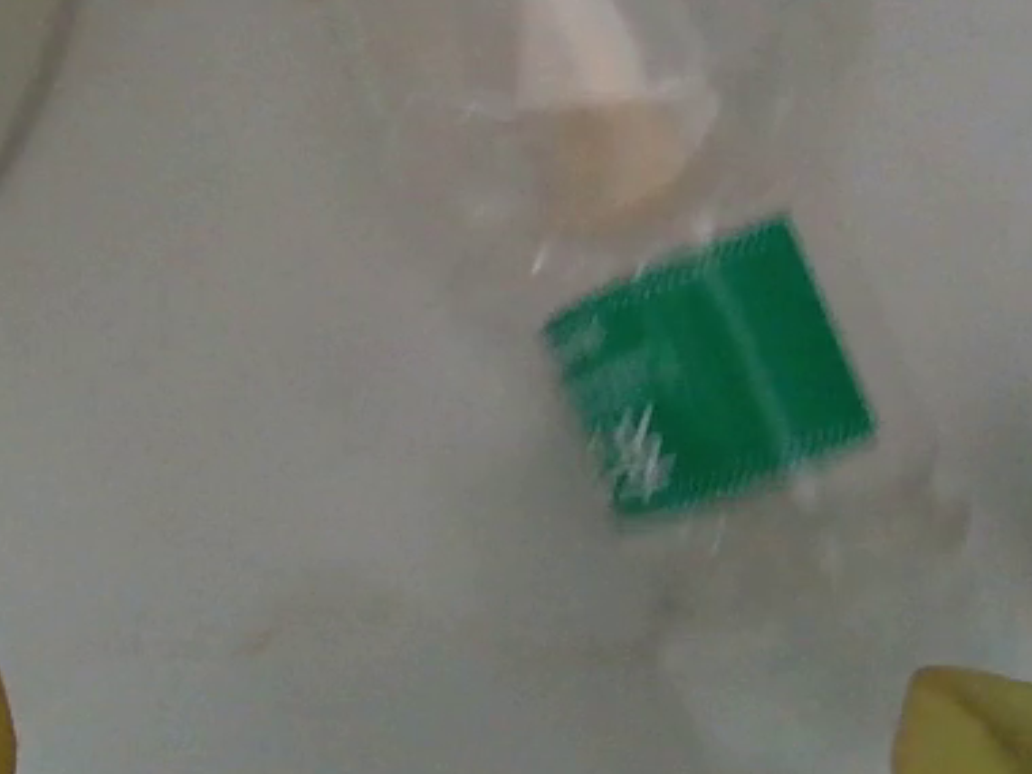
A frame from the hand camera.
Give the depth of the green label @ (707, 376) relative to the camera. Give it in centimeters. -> Depth: 11.7 cm.
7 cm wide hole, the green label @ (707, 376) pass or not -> Yes.
